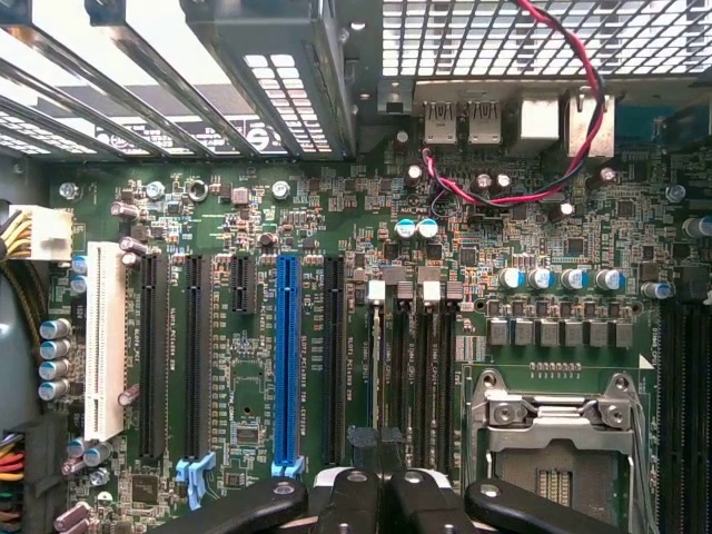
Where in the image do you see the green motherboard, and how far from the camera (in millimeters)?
(534, 244), 191 millimeters

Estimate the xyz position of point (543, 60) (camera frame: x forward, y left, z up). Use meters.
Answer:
(0.145, -0.063, 0.071)

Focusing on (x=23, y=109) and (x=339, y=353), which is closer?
(x=23, y=109)

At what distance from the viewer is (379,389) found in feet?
0.631

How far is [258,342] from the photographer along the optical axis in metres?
0.198

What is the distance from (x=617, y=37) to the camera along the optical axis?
0.129 m

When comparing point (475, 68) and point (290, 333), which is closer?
point (475, 68)

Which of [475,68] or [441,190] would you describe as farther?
[441,190]

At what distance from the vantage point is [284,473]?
7.34 inches

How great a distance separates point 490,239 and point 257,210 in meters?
0.104

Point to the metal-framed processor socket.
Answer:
[550, 445]

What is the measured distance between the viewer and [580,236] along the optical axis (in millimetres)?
190

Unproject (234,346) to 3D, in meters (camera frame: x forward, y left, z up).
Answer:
(0.199, 0.055, -0.034)

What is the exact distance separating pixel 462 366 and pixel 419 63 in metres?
0.123

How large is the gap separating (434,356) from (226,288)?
98 millimetres

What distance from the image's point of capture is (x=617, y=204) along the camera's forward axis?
0.620 feet

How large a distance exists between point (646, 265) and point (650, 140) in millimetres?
54

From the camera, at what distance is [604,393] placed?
188mm

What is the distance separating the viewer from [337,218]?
196 mm
